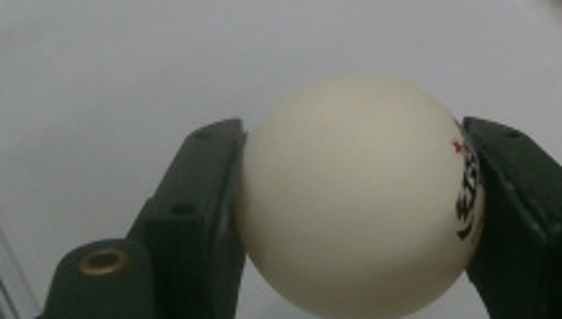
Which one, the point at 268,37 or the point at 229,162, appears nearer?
the point at 229,162

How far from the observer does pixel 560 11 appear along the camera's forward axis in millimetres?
253

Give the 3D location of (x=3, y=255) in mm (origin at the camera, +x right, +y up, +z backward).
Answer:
(-82, -28, -170)

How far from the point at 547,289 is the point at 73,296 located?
0.057m

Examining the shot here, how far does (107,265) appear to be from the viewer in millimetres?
69

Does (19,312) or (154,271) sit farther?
(19,312)

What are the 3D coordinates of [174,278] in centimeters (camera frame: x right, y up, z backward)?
(-1.4, -1.5, -7.4)

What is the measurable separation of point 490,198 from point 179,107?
13.9 cm

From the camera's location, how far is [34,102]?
19.1 centimetres

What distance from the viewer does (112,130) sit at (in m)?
0.192

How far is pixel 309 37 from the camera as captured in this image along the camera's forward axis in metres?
0.221

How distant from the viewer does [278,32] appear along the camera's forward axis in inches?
8.66

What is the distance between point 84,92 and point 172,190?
0.129 m

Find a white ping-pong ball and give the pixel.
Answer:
(358, 200)

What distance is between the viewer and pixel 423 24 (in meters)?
0.235

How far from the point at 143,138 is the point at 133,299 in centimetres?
13.5

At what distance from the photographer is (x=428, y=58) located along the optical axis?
22.8 centimetres

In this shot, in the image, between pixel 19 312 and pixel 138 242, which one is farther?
pixel 19 312
